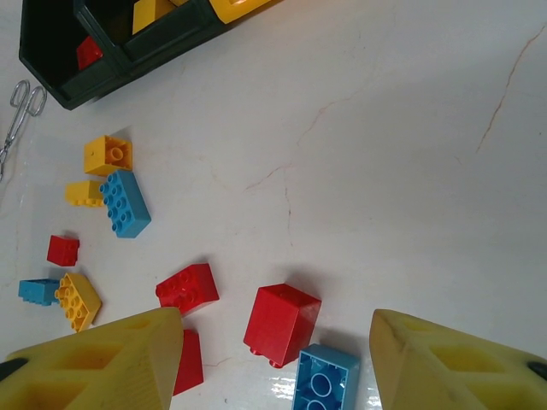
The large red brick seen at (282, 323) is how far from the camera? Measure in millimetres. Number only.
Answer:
202
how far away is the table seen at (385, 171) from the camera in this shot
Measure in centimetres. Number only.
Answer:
21.0
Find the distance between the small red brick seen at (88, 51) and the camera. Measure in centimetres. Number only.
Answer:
38.2
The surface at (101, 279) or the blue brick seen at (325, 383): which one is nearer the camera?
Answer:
blue brick seen at (325, 383)
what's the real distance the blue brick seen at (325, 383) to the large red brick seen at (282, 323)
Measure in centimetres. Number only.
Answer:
4.4
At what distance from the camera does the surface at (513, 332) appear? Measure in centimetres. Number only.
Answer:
16.6
